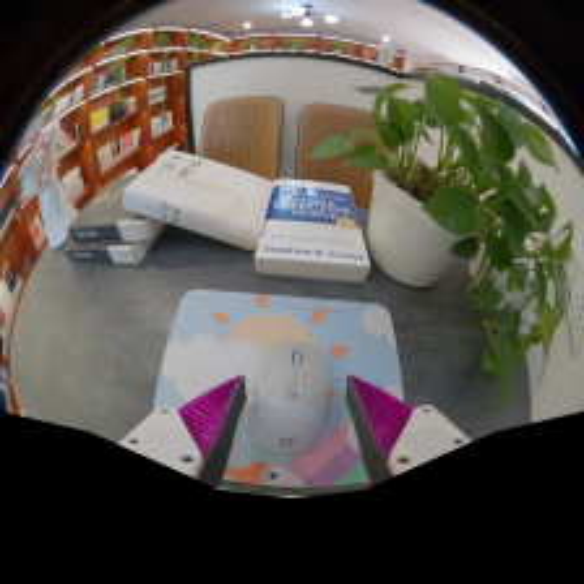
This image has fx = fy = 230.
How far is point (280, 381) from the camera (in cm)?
17.3
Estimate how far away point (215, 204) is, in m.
0.28
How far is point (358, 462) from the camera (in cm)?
15.9
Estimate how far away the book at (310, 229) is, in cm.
32.1
